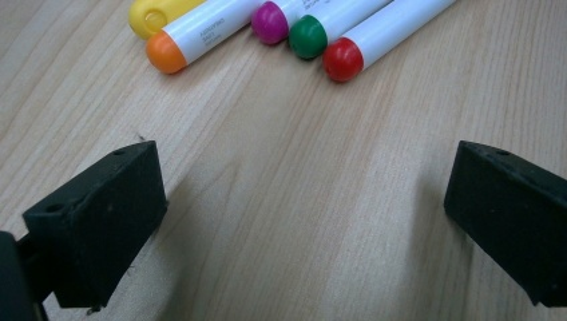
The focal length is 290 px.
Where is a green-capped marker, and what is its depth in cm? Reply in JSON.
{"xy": [308, 35], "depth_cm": 10.6}
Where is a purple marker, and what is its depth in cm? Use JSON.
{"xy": [278, 14], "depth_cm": 10.9}
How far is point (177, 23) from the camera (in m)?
0.105
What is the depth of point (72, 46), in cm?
11.9
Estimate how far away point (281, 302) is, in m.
0.084
